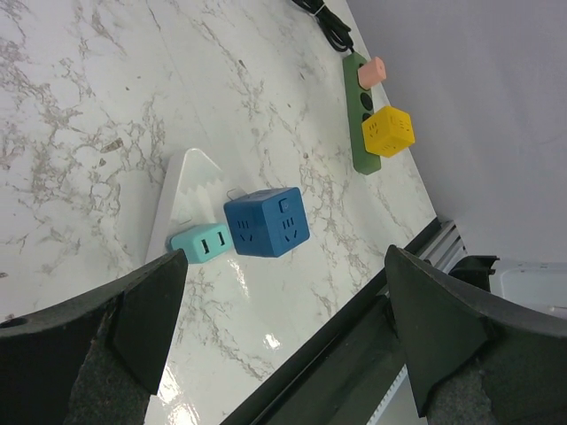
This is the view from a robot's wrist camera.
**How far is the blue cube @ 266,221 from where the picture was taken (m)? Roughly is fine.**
It's roughly 0.33 m from the lens.

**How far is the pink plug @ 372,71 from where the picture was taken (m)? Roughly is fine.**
It's roughly 0.63 m from the lens.

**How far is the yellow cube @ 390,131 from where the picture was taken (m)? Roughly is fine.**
It's roughly 0.57 m from the lens.

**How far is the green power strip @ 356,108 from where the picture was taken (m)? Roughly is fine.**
It's roughly 0.63 m from the lens.

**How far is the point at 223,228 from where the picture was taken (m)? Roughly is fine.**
It's roughly 0.31 m from the lens.

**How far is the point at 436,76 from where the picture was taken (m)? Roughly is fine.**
It's roughly 0.77 m from the lens.

